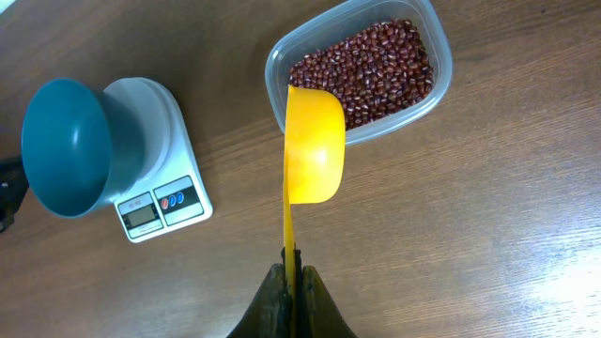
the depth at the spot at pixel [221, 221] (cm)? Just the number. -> 41.2
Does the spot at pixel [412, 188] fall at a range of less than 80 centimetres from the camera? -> Yes.
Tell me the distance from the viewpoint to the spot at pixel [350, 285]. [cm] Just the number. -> 35.4
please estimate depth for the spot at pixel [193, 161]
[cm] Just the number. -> 40.4
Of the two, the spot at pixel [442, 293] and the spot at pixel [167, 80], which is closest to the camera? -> spot at pixel [442, 293]
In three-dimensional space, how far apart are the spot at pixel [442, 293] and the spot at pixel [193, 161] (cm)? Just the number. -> 33.4
